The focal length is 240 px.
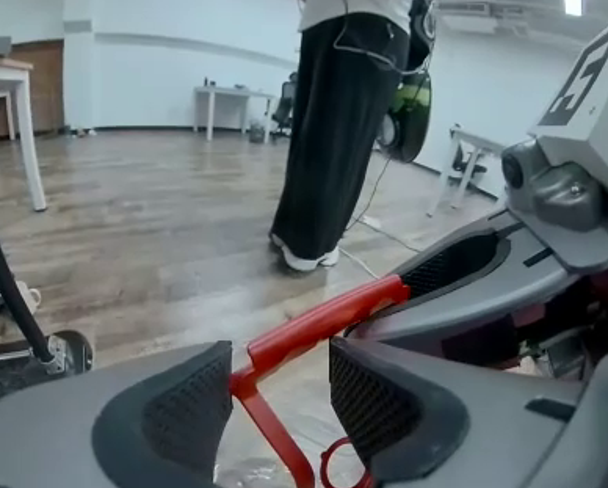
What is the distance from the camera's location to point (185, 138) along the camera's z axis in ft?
9.03

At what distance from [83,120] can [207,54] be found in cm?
211.7

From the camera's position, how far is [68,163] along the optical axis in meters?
1.37

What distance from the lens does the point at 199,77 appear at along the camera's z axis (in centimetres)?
297.3

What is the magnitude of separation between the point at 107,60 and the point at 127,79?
1.343 feet

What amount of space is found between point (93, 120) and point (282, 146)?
2.88 meters

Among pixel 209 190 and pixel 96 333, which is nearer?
pixel 96 333

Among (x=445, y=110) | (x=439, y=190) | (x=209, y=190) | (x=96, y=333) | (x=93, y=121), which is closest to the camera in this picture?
(x=96, y=333)

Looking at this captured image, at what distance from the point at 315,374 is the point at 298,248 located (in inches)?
17.11

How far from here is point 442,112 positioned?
12.447ft

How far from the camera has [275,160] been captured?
8.116ft

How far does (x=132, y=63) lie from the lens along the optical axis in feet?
7.52

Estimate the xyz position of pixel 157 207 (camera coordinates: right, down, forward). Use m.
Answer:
(-0.777, -0.185, 1.112)

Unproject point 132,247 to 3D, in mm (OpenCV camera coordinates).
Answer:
(-686, 24, 813)

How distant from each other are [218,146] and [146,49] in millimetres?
1979

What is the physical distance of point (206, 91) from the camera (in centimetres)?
291.5

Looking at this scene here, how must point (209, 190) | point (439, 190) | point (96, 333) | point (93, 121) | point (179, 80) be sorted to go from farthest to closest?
1. point (179, 80)
2. point (93, 121)
3. point (439, 190)
4. point (209, 190)
5. point (96, 333)

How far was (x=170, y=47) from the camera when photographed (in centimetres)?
246.2

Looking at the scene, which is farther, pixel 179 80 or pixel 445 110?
pixel 445 110

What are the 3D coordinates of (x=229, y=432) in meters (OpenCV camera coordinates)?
(-0.152, 0.423, 0.443)

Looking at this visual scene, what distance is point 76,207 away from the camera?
91.7 centimetres

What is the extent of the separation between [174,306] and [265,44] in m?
4.34

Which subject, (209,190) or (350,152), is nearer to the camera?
(350,152)
